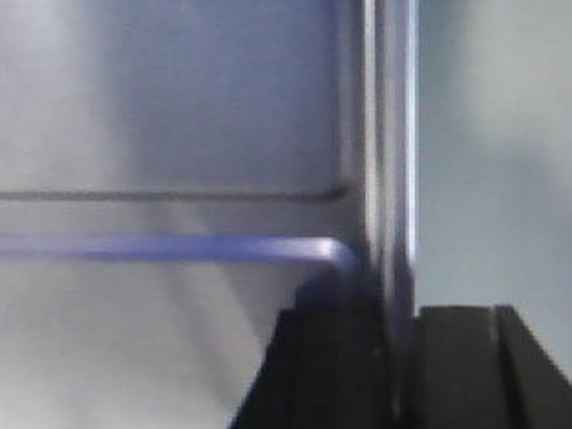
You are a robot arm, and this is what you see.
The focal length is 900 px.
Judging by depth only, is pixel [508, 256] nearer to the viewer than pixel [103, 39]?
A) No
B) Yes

A

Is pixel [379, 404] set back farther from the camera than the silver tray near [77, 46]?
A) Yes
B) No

B

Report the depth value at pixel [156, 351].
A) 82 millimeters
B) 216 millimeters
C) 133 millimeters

C

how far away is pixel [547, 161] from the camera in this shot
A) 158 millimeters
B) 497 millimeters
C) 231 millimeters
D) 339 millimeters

A

